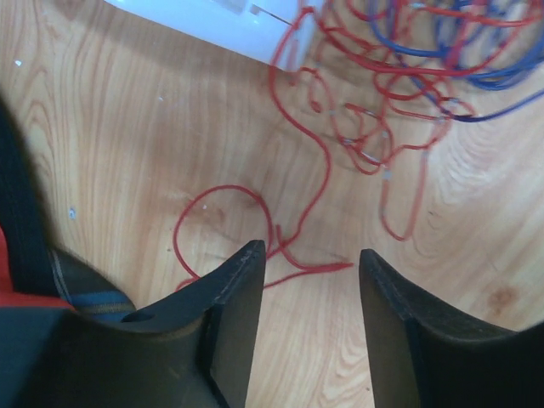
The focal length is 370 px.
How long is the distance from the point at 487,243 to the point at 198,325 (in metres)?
0.16

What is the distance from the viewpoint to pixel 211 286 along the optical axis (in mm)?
99

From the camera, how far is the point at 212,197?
20.3 centimetres

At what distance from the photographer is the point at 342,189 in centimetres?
18.2

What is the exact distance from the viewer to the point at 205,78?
7.14 inches

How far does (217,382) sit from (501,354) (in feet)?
0.19

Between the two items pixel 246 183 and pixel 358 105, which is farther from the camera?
pixel 246 183

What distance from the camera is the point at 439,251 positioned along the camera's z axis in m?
0.18

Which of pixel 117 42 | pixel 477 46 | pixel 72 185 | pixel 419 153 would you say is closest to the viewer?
pixel 477 46

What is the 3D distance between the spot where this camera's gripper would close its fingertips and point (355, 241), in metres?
0.05

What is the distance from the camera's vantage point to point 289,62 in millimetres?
136

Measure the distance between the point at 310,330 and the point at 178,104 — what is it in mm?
145

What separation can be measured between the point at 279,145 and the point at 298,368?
0.14 m

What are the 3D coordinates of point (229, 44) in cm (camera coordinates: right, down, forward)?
(-1.3, -5.1, 12.1)

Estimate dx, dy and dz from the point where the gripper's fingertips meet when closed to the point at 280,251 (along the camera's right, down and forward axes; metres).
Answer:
(-0.011, 0.006, 0.056)

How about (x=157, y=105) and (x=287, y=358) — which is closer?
(x=157, y=105)

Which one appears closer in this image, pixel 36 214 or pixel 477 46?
pixel 477 46

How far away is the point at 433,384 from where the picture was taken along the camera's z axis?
2.19 inches

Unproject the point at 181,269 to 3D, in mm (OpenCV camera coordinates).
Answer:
(-53, 39, 225)

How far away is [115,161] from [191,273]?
0.249ft

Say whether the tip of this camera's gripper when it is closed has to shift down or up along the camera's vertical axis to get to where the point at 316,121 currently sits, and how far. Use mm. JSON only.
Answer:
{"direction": "up", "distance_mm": 59}

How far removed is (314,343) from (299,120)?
0.13m

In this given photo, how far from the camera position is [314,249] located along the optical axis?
0.20 metres

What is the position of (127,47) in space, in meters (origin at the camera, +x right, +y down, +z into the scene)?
(-0.070, -0.076, 0.186)

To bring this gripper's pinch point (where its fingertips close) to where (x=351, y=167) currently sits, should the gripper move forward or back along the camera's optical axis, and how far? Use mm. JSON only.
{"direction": "forward", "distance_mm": 29}

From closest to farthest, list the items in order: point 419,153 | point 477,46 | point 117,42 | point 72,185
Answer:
point 477,46 → point 419,153 → point 117,42 → point 72,185

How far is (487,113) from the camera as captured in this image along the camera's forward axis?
6.01 inches
